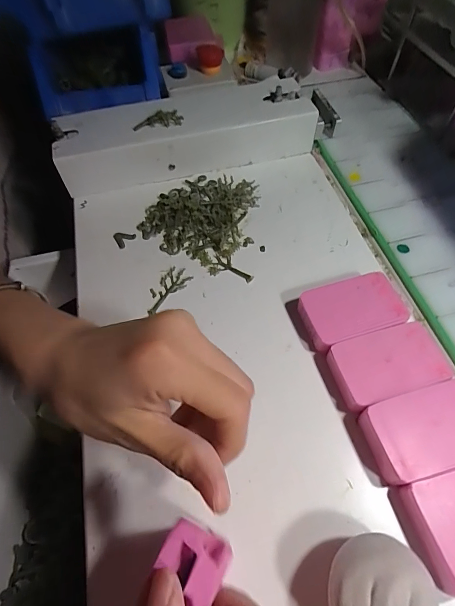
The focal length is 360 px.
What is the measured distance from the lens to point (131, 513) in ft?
0.691

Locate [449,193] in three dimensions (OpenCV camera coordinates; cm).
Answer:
(21.4, -10.6, 34.2)

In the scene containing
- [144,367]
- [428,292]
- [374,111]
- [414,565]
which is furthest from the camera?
[374,111]

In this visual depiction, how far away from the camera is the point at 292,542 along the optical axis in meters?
0.202

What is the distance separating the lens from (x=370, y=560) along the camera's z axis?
0.165 meters

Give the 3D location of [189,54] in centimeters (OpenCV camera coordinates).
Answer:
(-4.7, -31.0, 44.4)

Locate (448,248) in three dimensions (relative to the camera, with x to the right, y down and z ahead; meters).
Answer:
(0.188, -0.046, 0.301)

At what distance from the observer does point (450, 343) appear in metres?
0.259

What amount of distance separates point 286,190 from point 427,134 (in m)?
0.175

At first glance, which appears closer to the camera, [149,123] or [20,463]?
[20,463]

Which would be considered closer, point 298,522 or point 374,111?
point 298,522

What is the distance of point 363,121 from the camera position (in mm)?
391

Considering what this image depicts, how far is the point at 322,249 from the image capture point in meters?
0.313

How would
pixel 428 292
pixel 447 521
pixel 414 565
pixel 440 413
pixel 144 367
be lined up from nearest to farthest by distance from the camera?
pixel 144 367 < pixel 414 565 < pixel 447 521 < pixel 440 413 < pixel 428 292

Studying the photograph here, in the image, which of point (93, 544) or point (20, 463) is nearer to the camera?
point (93, 544)

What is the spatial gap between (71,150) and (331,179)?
25.3 centimetres

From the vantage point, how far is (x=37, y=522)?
0.942ft

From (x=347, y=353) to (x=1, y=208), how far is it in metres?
0.497

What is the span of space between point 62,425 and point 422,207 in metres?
0.399

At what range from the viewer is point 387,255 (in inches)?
12.13

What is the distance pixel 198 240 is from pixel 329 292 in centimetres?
12.3

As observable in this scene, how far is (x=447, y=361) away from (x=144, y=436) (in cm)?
20.2

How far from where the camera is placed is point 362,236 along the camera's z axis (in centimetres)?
32.7
